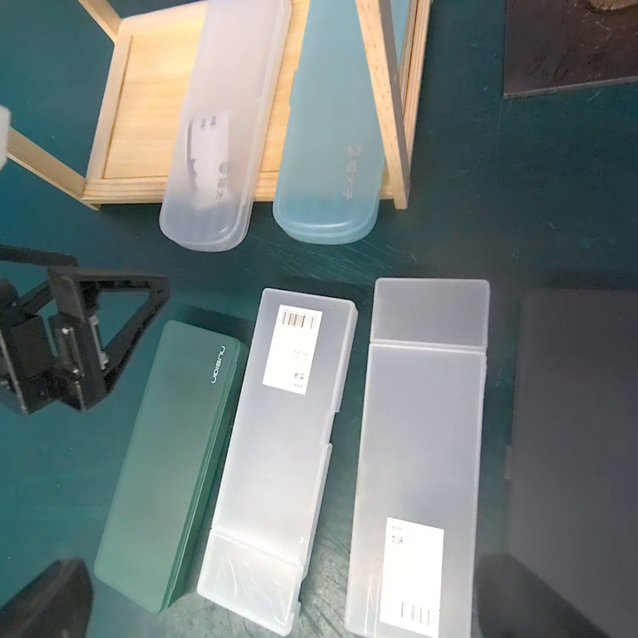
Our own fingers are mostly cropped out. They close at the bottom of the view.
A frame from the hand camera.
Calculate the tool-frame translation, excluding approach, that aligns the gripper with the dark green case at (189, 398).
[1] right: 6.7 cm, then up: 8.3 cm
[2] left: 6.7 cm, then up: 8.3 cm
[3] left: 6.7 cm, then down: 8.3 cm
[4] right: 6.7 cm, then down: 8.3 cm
[3]
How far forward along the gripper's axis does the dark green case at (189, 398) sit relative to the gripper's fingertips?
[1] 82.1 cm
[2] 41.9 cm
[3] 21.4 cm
[3]
